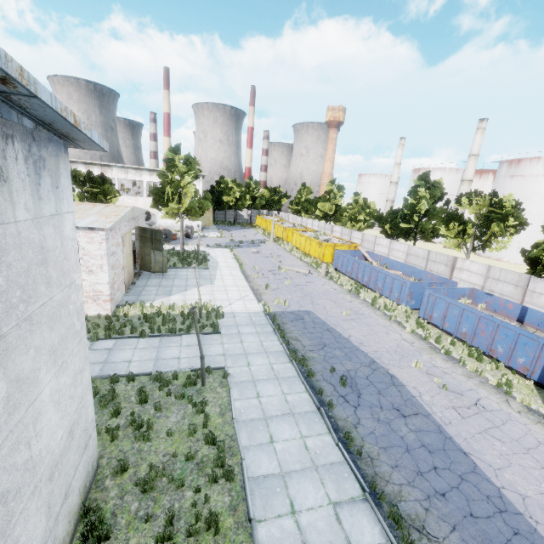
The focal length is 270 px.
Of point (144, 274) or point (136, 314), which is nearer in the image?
point (136, 314)

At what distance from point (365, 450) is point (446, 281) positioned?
18051mm

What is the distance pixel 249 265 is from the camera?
29422 mm

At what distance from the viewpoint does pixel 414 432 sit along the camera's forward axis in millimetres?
9383

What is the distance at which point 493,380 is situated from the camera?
40.8 feet

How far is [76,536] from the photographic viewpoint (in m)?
5.82

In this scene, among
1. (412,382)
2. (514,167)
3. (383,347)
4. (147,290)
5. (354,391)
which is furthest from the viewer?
(514,167)

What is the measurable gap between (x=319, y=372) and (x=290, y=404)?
2.51 meters

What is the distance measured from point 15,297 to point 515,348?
18632 mm

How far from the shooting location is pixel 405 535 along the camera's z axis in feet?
20.2

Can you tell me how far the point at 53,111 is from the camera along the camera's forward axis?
363cm

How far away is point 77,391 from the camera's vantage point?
588 centimetres

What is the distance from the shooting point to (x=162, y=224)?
46.5 m

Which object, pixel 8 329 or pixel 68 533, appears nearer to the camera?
pixel 8 329

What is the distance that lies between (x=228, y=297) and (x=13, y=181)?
1658cm

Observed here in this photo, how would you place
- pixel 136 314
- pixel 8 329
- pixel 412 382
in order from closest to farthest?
1. pixel 8 329
2. pixel 412 382
3. pixel 136 314

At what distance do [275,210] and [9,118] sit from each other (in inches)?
2860

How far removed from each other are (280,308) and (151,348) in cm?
864

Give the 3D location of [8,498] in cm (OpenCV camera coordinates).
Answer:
(-357, 307, 368)

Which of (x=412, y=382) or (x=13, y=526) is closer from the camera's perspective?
(x=13, y=526)

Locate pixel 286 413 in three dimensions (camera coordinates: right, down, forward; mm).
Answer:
(497, 5016, 9641)

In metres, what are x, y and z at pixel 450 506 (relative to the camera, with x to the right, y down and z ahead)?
(4.63, 6.09, 7.07)

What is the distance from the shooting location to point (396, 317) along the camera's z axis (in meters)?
18.7
